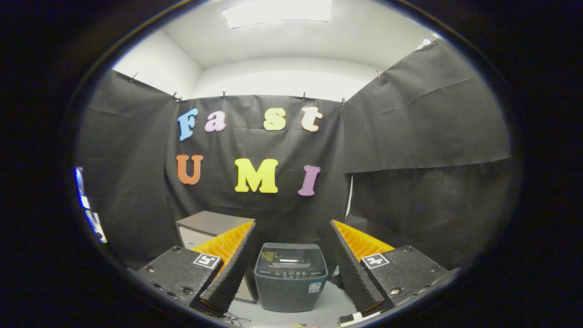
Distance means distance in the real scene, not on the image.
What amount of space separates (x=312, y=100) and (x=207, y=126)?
962 mm

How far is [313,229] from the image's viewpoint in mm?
1145

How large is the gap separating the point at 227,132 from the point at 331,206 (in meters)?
1.10

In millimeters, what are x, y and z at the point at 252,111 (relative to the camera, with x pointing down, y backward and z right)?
(-525, -1131, -366)

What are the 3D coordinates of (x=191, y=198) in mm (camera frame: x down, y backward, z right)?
(340, -1038, -935)

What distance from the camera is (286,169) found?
44.72 inches

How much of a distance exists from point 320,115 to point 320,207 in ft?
2.87

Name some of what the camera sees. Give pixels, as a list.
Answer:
- grey cabinet (205,225)
- washing machine (290,280)
- pale floor (328,302)

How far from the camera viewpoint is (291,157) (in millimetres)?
1127

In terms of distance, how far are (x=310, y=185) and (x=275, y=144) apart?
461mm

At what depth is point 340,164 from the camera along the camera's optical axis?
1.15 meters

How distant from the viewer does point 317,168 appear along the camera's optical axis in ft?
3.80

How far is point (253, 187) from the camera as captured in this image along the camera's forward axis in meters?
1.10

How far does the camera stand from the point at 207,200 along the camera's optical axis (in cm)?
105.8

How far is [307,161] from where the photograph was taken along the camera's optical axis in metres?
1.16
